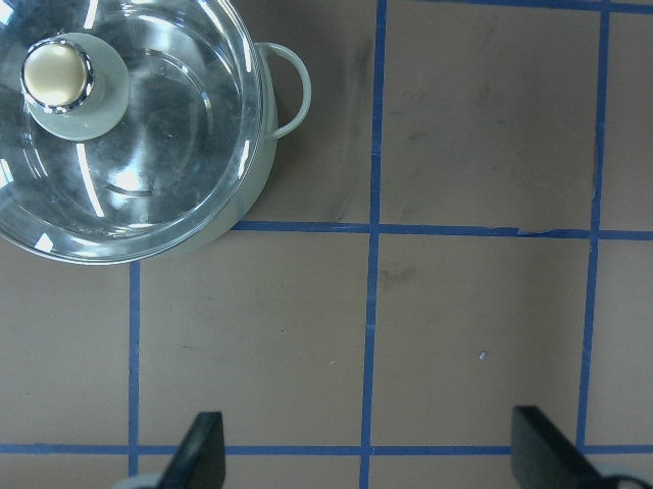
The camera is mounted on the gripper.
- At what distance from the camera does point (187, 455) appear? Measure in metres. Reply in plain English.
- Seen from the camera, point (187, 455) lies at a depth of 0.12 m.
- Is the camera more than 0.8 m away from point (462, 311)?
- no
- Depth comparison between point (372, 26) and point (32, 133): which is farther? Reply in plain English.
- Given point (372, 26) and point (32, 133), the farther one from the lens is point (372, 26).
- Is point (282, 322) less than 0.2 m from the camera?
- no
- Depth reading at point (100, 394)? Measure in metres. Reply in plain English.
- From the viewpoint of this photo, point (100, 394) is 0.49 m away.
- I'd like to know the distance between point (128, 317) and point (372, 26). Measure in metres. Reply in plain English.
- The segment joining point (128, 317) and point (372, 26) has a length of 0.39 m.
